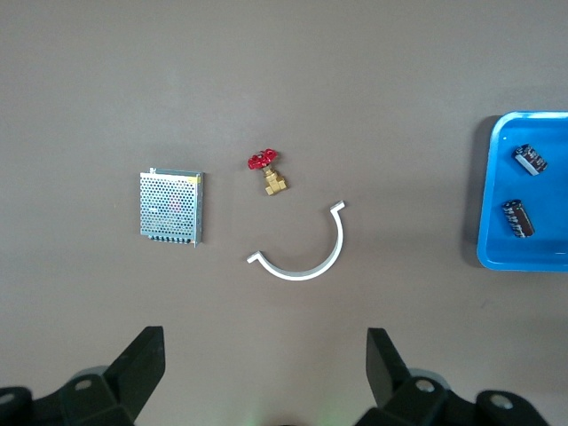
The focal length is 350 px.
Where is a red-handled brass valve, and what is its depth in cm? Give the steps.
Position in the image: (261, 161)
Edges: (260, 151), (274, 194)
Size in the image = √((274 - 260)² + (194 - 151)²) = 45 px
Real size ≈ 7.6 cm
Distance from the camera = focal length · real size / size in the image = 350 · 7.6 / 45 = 59.1 cm
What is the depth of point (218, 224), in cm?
63.0
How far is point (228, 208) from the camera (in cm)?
62.3
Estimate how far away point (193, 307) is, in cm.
66.4
